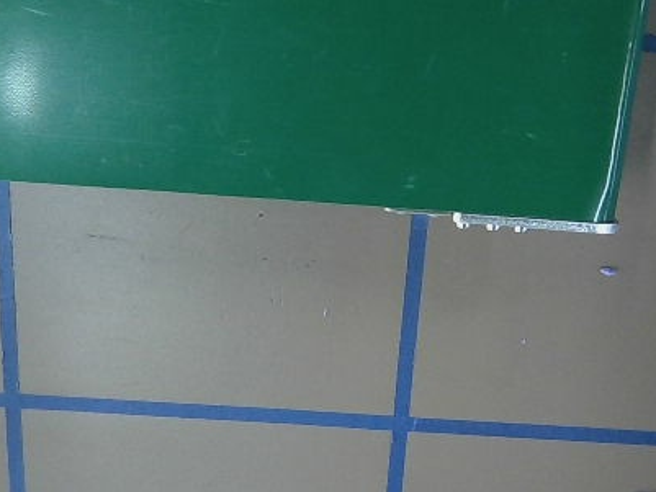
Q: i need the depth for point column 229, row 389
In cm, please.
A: 47.4 cm
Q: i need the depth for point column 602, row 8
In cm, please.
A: 33.9 cm
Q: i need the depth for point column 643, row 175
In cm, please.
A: 42.7 cm
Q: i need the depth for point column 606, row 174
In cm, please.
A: 35.7 cm
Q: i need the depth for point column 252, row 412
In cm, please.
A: 47.8 cm
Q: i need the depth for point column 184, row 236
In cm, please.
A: 44.7 cm
